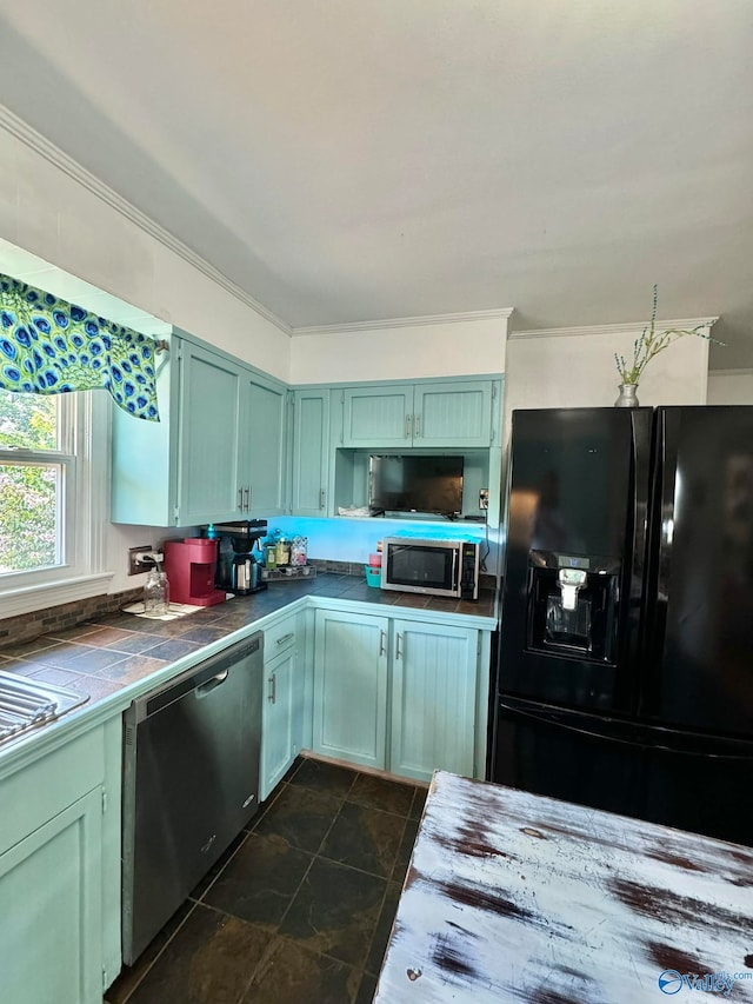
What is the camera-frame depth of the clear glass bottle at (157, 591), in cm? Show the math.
Edges: (156, 565), (156, 616)
Actual span across the view ~ 23.6 cm
Span in pixels = 616 - 565 = 51 px
Focal length ~ 410 px
Depth = focal length * actual span / span in pixels = 410 * 23.6 / 51 = 189.7 cm
